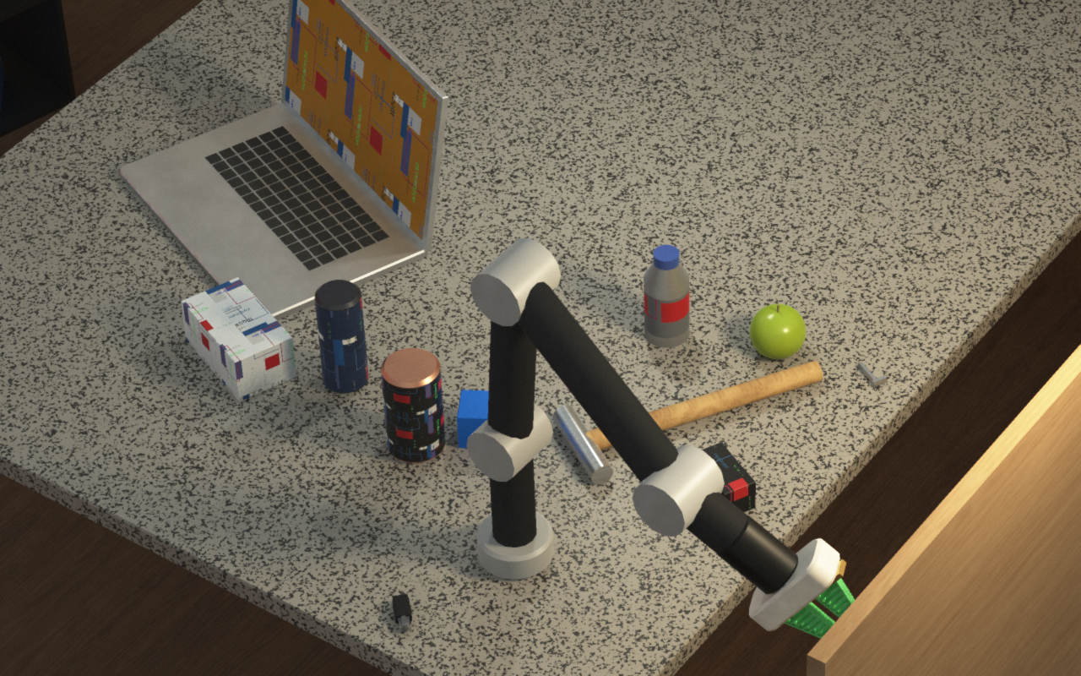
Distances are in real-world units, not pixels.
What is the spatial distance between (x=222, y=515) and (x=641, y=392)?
0.505 metres

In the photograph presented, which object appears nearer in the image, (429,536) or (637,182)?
(429,536)

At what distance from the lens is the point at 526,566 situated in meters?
3.738

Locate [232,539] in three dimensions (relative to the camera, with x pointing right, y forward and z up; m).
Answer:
(-0.339, 3.814, -0.222)

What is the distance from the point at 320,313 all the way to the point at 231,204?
1.215 ft

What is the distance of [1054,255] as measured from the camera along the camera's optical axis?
4.166 meters

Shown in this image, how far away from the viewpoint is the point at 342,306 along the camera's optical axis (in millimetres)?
3899

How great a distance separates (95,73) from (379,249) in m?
1.455

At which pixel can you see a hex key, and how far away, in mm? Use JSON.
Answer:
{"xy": [871, 376], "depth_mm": 3970}

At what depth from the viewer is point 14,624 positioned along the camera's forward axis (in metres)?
4.581

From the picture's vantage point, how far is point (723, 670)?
4478mm

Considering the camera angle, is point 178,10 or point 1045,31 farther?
point 178,10

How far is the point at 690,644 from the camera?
368.5 centimetres

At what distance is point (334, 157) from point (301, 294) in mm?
261

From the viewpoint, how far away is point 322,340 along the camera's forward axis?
3941 millimetres

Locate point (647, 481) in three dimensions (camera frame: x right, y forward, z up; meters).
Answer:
(0.105, 3.405, -0.141)

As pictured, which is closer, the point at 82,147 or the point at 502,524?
the point at 502,524

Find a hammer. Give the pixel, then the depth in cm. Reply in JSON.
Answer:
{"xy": [680, 413], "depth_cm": 391.1}

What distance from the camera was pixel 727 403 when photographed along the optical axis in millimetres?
3928
